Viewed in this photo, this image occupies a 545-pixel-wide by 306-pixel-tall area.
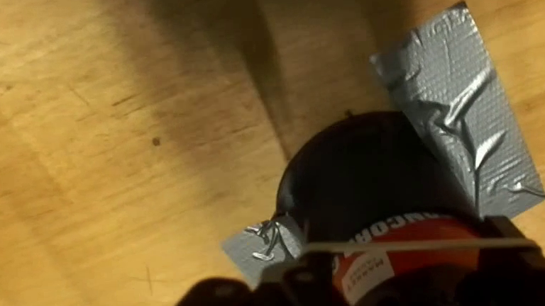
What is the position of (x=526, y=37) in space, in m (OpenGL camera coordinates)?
(0.118, 0.054, -0.236)

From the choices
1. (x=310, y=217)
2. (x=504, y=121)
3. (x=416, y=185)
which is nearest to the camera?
(x=416, y=185)

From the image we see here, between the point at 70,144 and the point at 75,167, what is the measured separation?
12 millimetres

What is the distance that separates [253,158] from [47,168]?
0.318 feet

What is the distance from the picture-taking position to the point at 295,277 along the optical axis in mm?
122

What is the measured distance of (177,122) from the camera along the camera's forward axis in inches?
9.74

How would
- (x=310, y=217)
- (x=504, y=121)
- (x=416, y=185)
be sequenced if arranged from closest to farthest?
(x=416, y=185) → (x=310, y=217) → (x=504, y=121)

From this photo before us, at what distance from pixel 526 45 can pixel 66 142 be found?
21.9 cm

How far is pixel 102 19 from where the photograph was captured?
22.5cm

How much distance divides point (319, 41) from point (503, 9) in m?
0.08

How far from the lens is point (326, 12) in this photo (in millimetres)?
228

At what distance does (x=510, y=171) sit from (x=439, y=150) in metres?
0.04

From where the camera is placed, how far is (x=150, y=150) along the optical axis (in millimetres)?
254

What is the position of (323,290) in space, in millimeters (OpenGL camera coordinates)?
(12, -31, -117)

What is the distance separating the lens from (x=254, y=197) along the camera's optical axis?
269mm

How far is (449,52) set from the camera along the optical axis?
0.24m

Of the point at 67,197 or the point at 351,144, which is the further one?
the point at 67,197

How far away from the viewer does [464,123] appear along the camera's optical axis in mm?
252

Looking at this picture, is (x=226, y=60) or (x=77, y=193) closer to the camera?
(x=226, y=60)

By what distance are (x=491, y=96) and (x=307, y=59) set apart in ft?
0.30

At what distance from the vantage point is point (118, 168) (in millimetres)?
257

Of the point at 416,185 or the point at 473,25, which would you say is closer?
the point at 416,185

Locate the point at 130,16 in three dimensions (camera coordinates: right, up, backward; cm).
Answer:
(-5.9, 5.7, -22.5)
